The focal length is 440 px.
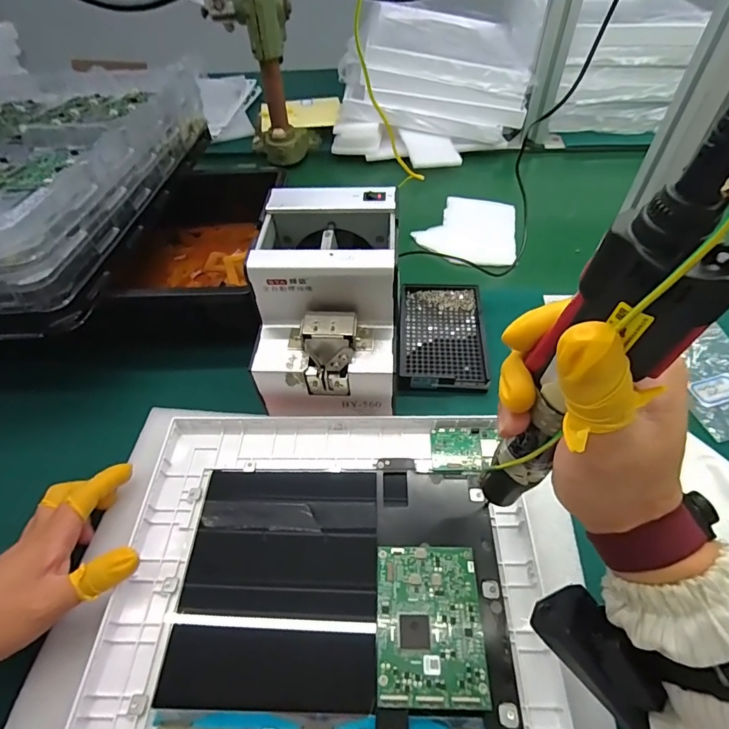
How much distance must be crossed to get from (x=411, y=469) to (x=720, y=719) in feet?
0.736

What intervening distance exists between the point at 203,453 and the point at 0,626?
17.0 cm

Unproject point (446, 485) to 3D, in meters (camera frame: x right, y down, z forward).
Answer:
(0.067, 0.100, 0.360)

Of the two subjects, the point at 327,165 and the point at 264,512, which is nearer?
the point at 327,165

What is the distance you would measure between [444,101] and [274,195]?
0.453m

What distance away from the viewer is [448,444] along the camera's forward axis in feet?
1.259

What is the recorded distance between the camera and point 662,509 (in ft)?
0.638

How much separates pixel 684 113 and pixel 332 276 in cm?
30.2

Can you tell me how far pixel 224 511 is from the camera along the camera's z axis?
3.991 feet

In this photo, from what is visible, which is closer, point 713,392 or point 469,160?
point 713,392

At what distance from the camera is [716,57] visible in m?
0.307

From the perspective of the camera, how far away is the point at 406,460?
37.6cm

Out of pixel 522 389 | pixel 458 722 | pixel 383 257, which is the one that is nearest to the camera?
pixel 522 389

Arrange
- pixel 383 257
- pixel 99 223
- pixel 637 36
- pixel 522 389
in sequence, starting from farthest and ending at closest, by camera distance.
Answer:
pixel 637 36 > pixel 99 223 > pixel 383 257 > pixel 522 389

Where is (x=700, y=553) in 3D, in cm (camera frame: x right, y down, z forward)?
(15.0, 8.4, 19.4)

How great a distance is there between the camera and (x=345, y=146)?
2.447ft

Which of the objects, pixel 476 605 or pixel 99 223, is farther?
pixel 99 223

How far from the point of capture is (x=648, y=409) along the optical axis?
18.1 centimetres

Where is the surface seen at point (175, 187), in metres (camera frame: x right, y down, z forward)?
(-0.249, -0.233, 0.575)

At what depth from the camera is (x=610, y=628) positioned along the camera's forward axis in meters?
0.217

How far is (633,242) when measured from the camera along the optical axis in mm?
142

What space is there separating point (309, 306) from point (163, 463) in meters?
0.187

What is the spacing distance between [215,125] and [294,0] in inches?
9.92
